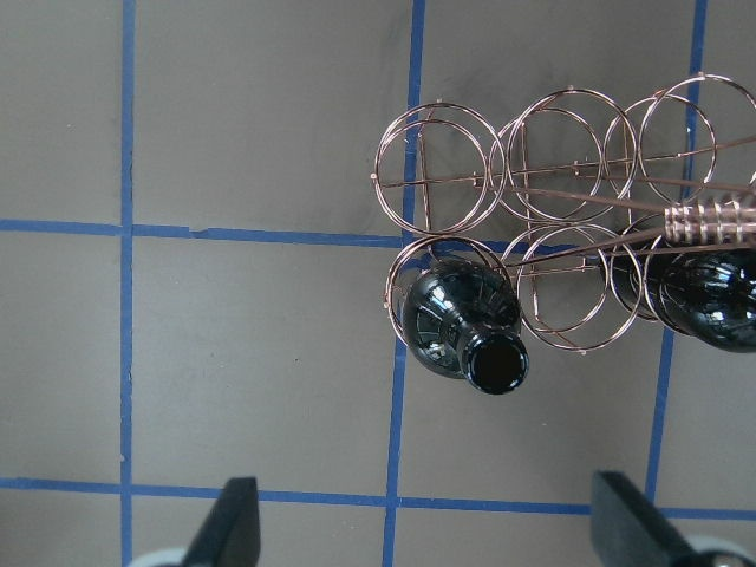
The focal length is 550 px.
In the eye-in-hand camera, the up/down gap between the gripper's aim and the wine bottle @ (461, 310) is 3.0 cm up.
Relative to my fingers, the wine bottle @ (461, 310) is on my right.
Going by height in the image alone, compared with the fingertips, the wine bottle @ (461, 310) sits higher.
